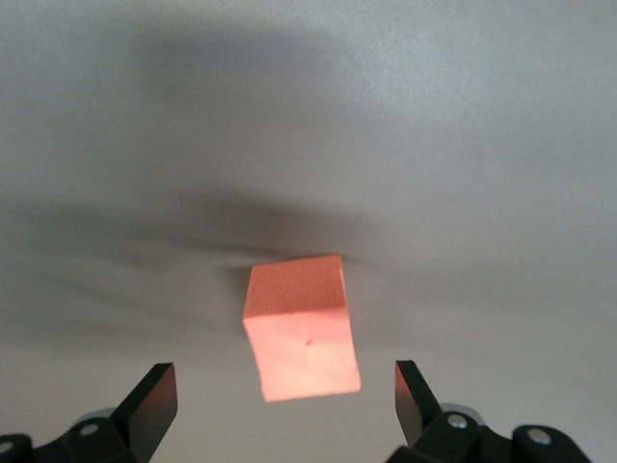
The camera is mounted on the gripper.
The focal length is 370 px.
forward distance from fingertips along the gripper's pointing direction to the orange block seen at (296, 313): 4.1 cm.
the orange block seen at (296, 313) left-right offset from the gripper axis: 0.3 cm right.
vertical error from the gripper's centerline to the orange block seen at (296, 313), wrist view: 1.1 cm up.
